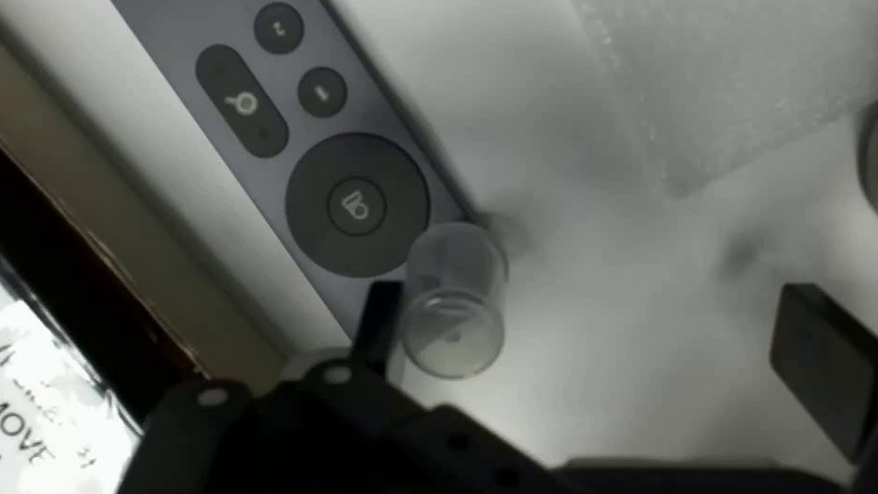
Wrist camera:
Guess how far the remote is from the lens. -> 18.1 cm
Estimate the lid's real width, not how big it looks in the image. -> 2.1 cm
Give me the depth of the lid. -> 14.4 cm
